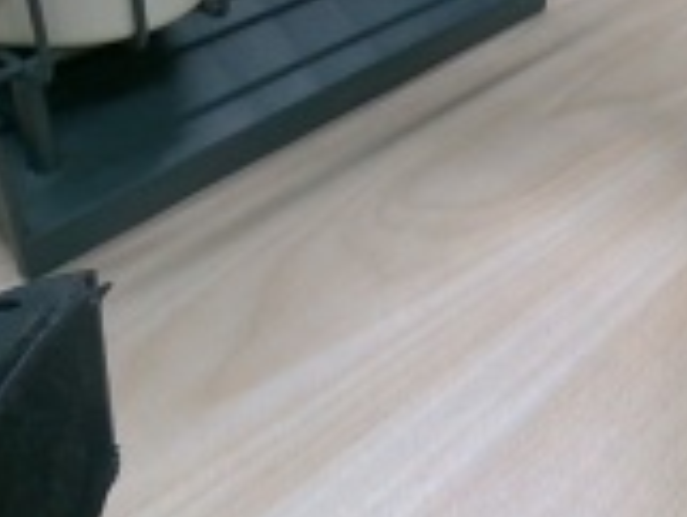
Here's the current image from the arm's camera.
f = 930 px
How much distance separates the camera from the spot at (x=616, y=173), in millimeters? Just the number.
279

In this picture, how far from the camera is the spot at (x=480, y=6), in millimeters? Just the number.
331

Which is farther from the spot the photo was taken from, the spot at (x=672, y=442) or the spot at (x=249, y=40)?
spot at (x=249, y=40)

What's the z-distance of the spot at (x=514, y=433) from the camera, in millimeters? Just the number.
202

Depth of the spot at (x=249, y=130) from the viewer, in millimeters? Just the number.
268

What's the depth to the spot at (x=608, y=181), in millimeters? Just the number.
275

